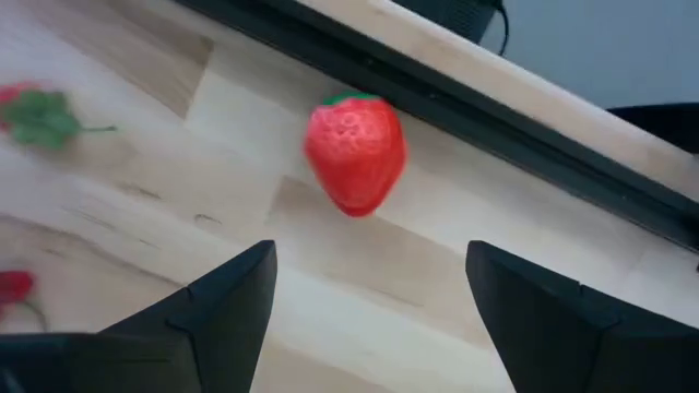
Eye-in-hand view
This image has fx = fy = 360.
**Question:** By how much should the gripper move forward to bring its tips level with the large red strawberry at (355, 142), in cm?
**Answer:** Estimated 3.8 centimeters.

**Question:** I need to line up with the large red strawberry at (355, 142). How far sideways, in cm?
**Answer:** About 0.8 centimeters to the left, I think.

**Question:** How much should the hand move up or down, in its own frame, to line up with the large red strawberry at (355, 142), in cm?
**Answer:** Move 2.6 centimeters up.

